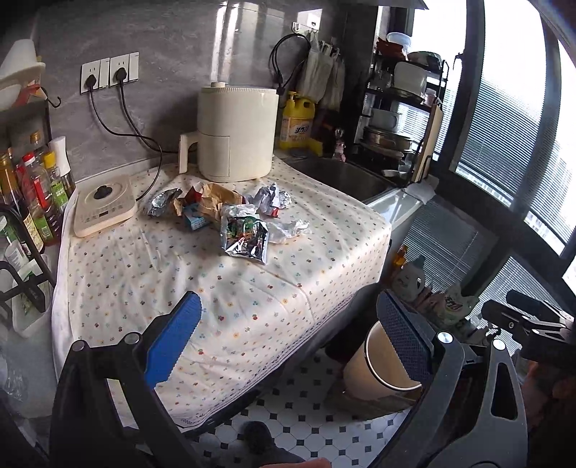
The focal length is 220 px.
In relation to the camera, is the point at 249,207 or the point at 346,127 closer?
the point at 249,207

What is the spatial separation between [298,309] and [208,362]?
162 millimetres

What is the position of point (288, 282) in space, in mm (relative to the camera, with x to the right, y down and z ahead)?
(2, 81, 339)

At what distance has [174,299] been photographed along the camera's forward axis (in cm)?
28.1

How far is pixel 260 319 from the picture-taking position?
28.8cm

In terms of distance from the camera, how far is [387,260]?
2.841ft

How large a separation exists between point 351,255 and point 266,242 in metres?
0.164

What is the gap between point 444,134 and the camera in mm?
699

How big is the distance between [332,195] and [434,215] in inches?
25.84

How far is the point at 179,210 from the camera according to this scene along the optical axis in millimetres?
389

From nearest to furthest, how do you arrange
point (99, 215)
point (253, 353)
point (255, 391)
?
point (253, 353) < point (99, 215) < point (255, 391)

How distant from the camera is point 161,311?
26.1cm

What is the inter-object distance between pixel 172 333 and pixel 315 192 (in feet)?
1.750

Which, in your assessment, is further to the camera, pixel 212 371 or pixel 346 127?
pixel 346 127

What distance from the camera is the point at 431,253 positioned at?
948mm

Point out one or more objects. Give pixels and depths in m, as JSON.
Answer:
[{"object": "bucket", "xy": [367, 367], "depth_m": 0.454}]

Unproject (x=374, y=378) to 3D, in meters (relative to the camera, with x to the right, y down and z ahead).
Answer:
(0.213, 0.361, 0.423)

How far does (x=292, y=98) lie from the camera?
2.432 ft
